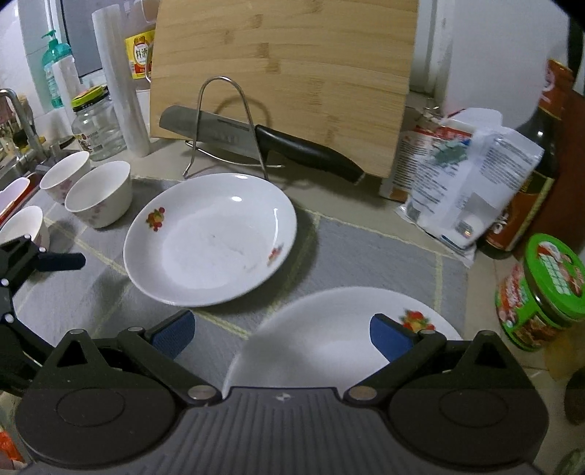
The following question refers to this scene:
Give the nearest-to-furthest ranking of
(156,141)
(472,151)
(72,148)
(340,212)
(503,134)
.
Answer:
(503,134) → (472,151) → (340,212) → (156,141) → (72,148)

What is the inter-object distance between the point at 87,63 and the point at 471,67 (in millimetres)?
959

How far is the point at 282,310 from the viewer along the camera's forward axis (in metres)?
0.19

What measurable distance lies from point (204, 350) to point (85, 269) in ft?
0.64

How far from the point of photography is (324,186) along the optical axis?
347mm

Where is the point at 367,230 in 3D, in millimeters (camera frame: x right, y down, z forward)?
(94, -21, 291)

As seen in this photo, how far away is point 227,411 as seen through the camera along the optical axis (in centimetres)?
4.9

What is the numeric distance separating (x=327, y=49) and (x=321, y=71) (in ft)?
0.09

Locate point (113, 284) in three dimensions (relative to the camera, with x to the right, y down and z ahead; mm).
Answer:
(-186, 39, 254)

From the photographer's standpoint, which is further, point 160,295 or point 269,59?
point 269,59

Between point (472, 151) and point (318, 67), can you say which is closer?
point (472, 151)

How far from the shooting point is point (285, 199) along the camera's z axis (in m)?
0.28

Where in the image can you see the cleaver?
[219, 132]

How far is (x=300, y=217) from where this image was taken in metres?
0.31

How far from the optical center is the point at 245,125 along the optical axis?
28.9 cm

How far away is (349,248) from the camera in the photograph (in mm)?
276

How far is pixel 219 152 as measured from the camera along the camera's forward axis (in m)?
0.42

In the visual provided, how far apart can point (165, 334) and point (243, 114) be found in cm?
27.7
